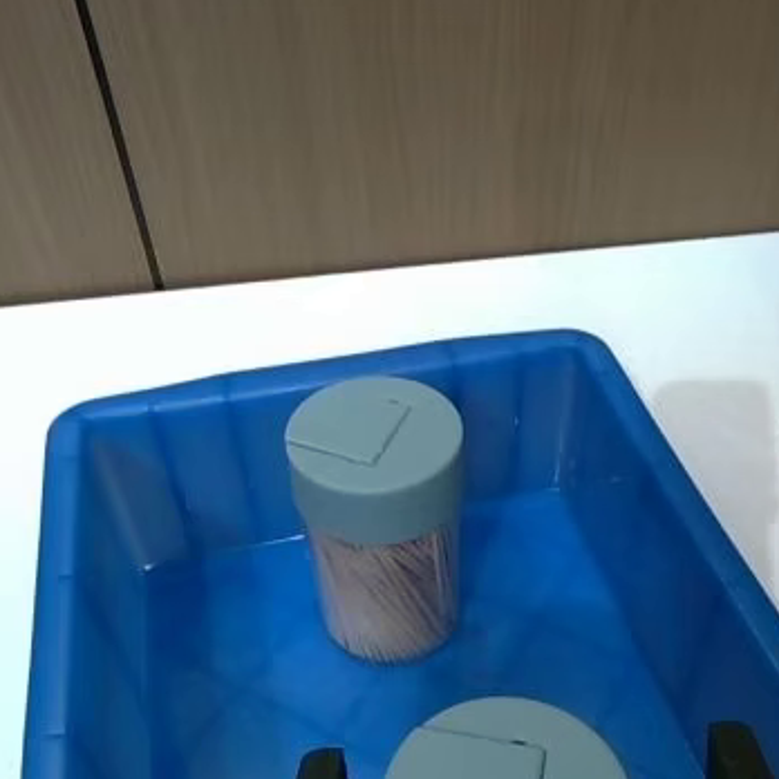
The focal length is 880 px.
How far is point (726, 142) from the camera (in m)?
0.47
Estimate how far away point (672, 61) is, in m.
0.43
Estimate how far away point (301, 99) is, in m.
0.40
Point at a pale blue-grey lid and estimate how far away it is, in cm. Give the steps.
Position in the image: (370, 442)
Edge pixels: (289, 460), (460, 460)
Span in the image = 460 - 289 = 171 px
Real span ≈ 4.4 cm
Depth = focal length × real span / span in the image = 880 × 4.4 / 171 = 22.6 cm
